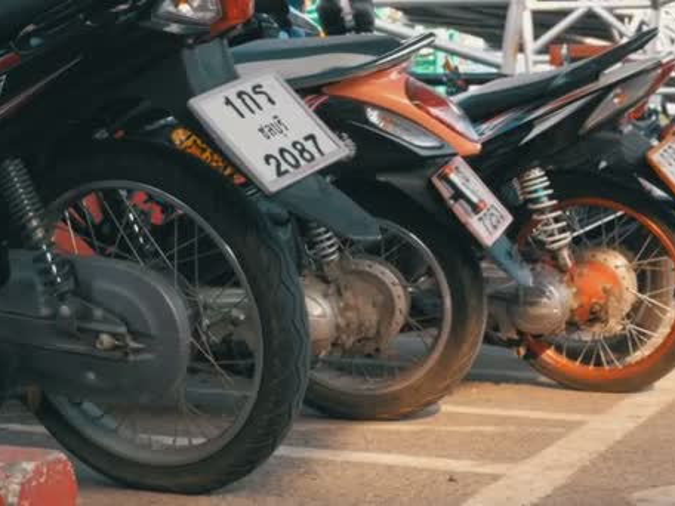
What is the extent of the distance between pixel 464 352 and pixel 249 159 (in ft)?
5.58

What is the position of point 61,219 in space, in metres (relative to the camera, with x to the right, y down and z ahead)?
(-0.67, -0.08, 4.05)

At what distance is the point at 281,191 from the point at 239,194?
0.10 meters

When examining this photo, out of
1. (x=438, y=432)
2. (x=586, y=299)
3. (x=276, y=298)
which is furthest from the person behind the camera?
(x=586, y=299)

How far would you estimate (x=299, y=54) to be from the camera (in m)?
4.81

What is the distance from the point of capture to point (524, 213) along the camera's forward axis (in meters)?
5.94

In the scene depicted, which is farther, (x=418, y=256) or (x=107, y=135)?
(x=418, y=256)

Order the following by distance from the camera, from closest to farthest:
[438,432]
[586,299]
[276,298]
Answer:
[276,298]
[438,432]
[586,299]

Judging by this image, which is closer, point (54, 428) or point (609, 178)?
point (54, 428)

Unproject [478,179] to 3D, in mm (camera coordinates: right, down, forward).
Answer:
(433, -224, 5116)

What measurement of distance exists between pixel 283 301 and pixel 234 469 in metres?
0.43

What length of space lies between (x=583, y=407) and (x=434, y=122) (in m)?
1.26

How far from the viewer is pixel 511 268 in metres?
5.39

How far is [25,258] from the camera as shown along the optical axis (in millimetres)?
3844

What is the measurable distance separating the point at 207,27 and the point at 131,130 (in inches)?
20.9

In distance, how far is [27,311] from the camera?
3793mm

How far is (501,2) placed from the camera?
24.5 metres

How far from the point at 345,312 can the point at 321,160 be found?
1323mm

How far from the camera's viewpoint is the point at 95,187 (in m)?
3.92

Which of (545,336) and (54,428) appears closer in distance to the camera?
(54,428)

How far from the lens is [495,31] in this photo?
39.1 m

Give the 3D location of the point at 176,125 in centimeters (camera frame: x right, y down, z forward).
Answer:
(-43, -34, 446)

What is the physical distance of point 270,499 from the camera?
3.97 meters
